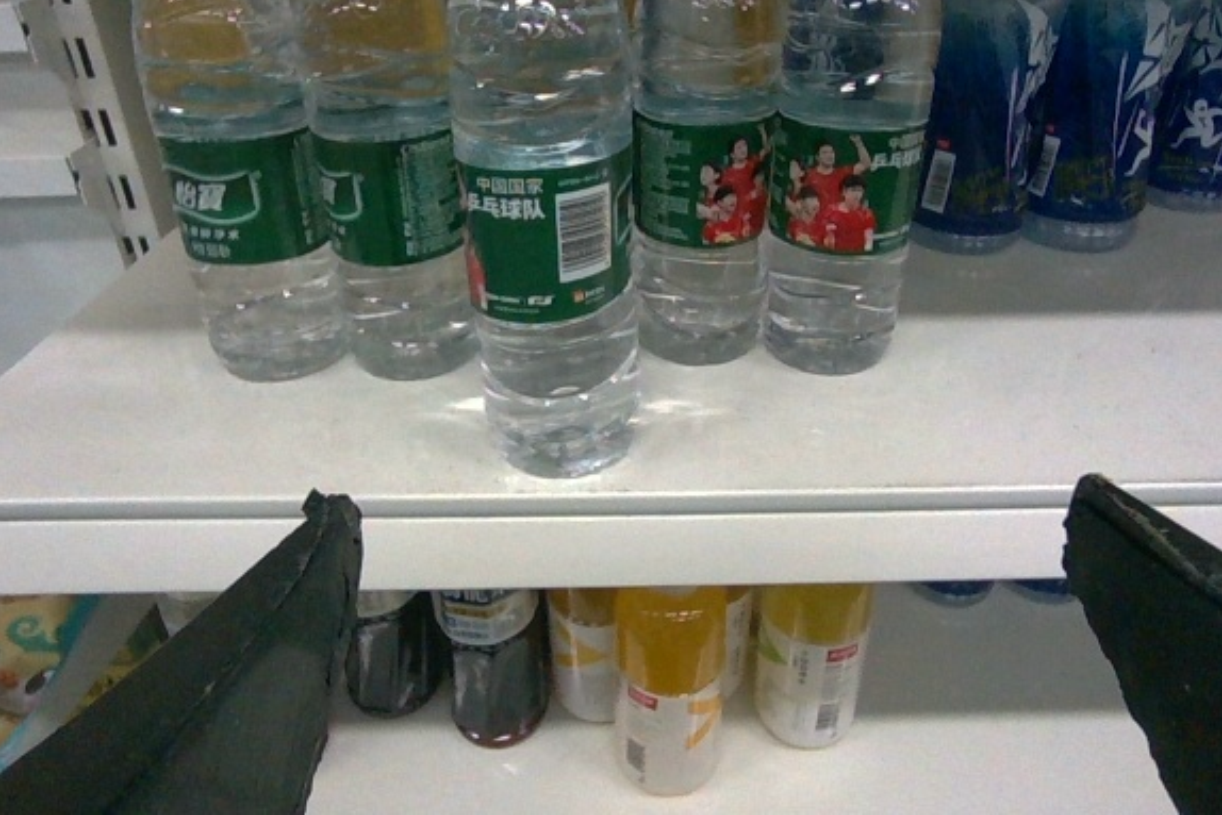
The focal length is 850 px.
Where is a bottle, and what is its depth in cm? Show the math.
Location: (211, 5)
Edges: (149, 112), (298, 88)
Apparent span = √((298 - 149)² + (112 - 88)²) = 151 px
True span ≈ 5.8 cm
Depth = focal length · true span / apparent span = 850 · 5.8 / 151 = 32.6 cm
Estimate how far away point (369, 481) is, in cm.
33.1
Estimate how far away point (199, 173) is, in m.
0.340
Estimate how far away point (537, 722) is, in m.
0.553
